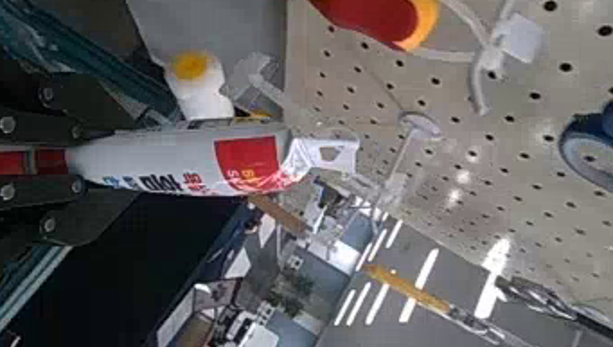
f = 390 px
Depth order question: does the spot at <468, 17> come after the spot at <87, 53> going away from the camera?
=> No.
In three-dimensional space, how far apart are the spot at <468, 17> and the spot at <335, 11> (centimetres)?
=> 4.9 cm.
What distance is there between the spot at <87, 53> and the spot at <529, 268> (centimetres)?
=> 48.0 cm.
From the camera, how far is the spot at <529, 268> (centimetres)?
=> 44.7 cm.
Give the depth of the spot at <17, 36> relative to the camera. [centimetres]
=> 25.6 cm.
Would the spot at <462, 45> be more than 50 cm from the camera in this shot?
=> No.
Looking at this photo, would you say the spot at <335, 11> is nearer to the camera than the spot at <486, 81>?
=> Yes.
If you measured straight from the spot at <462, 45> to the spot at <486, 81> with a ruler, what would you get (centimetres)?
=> 3.2 cm.
